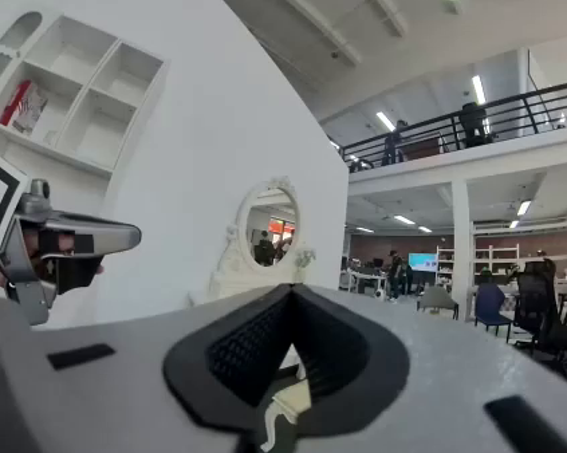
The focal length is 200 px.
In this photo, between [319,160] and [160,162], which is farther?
[319,160]

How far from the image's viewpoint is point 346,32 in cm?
343.0

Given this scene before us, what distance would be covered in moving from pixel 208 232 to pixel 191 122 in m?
0.68

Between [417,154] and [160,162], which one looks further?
[417,154]

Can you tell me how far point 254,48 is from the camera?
1282mm

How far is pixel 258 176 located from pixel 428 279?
767.6cm

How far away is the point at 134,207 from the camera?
930mm

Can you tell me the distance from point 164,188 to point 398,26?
570.5 cm

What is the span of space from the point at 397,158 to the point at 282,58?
4.01 m

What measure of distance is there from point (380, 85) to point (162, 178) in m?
5.21

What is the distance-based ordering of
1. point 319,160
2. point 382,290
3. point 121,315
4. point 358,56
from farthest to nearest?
point 382,290, point 358,56, point 319,160, point 121,315

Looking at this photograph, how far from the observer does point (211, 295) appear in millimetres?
1144

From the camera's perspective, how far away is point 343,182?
79.56 inches

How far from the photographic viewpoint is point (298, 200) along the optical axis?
1.59m

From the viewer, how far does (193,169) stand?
110.7 cm

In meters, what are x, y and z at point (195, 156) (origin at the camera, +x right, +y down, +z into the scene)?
(-0.538, -0.406, 1.104)

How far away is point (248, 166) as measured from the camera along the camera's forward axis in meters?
1.32

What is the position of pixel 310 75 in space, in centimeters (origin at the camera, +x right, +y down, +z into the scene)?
(78.8, -449.0, 493.1)

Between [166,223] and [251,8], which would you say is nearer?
[166,223]

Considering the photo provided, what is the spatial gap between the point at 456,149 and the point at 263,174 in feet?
11.62

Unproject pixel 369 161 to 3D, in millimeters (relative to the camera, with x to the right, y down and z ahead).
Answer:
(1913, -1398, 4062)

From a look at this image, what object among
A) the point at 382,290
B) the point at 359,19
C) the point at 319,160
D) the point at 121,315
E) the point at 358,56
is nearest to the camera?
the point at 121,315

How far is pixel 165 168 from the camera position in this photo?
1.01 m
